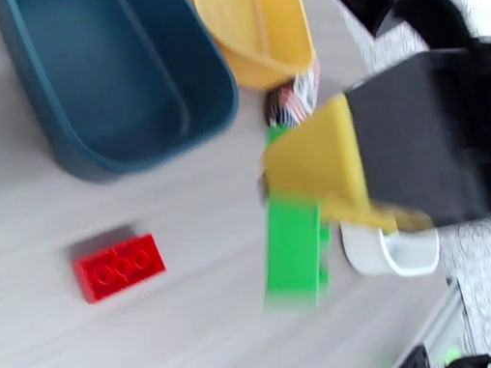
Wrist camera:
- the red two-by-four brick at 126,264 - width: 0.030m
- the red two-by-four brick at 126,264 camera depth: 0.287m
